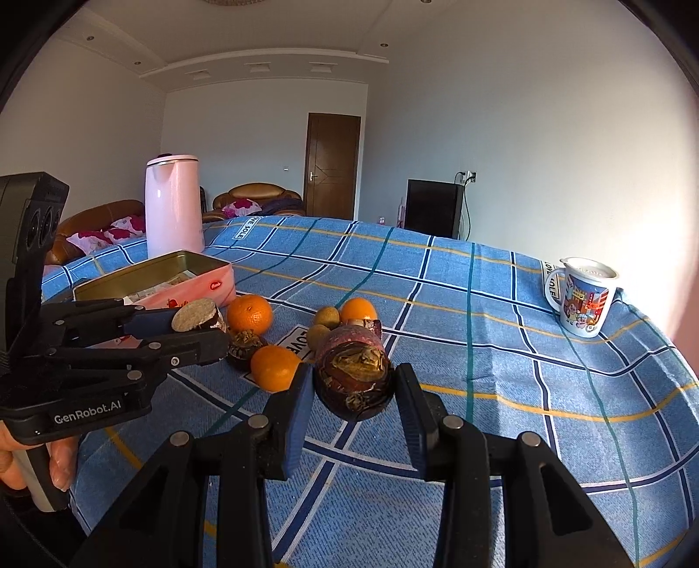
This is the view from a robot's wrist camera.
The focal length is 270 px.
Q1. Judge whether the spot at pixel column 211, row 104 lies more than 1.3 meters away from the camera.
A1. Yep.

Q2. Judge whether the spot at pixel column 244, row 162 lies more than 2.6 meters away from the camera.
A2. Yep.

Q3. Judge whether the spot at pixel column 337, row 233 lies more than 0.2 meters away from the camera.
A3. Yep.

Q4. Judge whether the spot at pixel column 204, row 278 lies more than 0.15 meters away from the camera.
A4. Yep.

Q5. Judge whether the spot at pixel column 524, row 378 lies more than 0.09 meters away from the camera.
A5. Yep.

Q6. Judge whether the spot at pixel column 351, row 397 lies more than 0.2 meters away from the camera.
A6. Nope.

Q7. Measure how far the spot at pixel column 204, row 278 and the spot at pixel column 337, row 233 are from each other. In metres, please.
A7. 0.290

